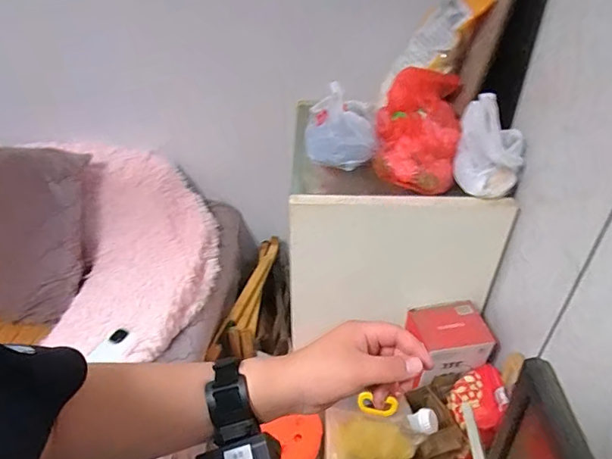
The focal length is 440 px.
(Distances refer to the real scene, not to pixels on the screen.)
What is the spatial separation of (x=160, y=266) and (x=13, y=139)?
0.707 m

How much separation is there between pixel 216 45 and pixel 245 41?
0.216ft

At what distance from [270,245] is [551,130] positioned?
1189mm

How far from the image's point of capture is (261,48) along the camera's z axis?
103.9cm

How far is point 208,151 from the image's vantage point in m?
1.606

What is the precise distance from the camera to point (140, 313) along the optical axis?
126.8cm

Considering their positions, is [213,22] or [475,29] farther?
[475,29]

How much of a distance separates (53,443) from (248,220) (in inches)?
59.52

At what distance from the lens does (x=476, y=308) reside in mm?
1118

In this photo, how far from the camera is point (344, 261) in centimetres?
108.7

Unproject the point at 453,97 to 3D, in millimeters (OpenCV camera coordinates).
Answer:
(382, -343, 1139)

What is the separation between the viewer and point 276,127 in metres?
1.433

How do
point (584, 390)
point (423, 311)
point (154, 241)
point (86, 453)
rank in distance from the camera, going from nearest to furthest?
point (86, 453), point (584, 390), point (423, 311), point (154, 241)

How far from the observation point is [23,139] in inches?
60.42

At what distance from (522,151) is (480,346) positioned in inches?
17.58

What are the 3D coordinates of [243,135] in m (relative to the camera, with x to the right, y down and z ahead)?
(-0.210, -0.315, 1.476)

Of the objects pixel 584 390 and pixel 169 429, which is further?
pixel 584 390

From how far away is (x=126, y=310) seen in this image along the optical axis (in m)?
1.287

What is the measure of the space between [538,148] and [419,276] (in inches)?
15.52

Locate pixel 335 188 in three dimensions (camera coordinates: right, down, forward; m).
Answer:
(0.075, -0.104, 1.107)

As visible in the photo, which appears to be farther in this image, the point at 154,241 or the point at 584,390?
the point at 154,241

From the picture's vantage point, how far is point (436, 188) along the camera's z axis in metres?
0.971

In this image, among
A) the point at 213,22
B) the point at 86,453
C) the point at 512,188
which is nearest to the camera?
the point at 86,453
